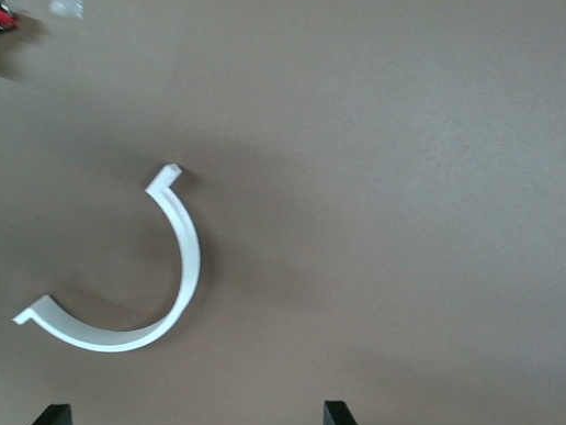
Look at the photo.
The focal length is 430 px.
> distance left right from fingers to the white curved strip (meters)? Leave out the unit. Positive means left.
0.140
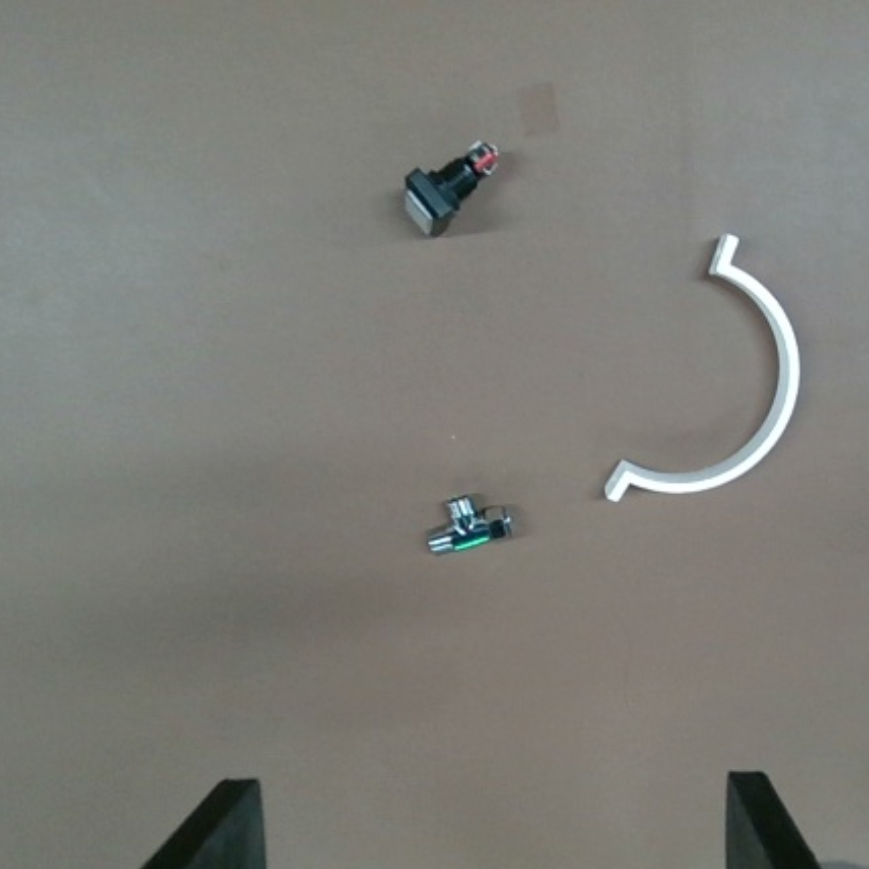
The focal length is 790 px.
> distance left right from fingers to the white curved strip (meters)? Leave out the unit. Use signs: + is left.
-0.066
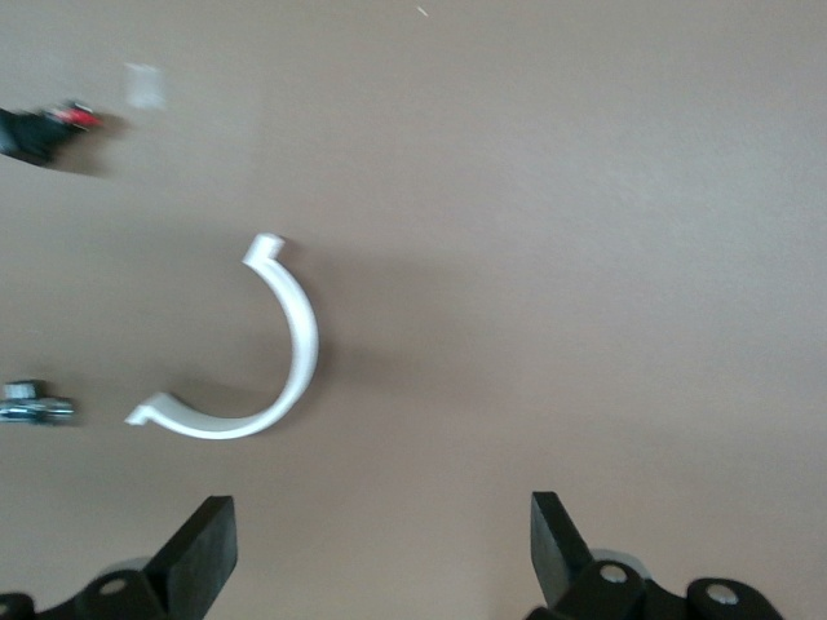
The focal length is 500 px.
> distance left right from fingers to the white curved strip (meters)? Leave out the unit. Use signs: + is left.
0.195
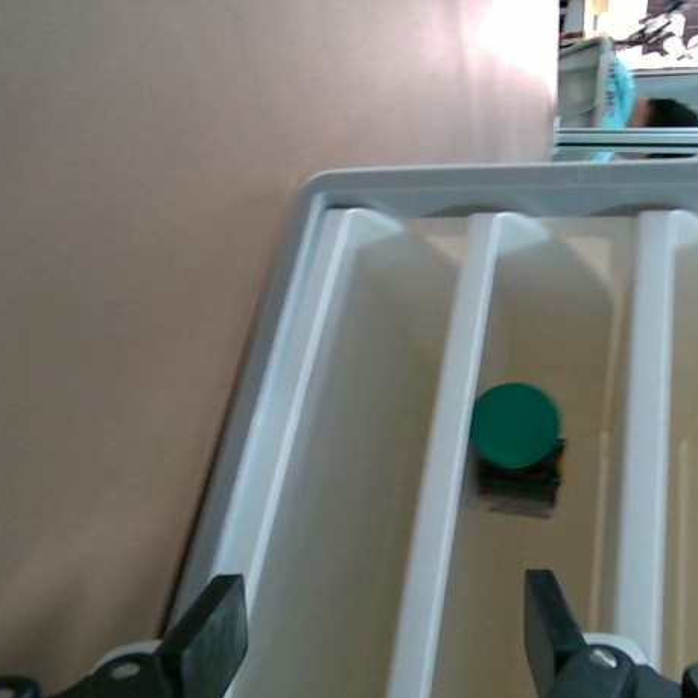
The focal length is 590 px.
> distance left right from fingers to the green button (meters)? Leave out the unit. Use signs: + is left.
-0.049
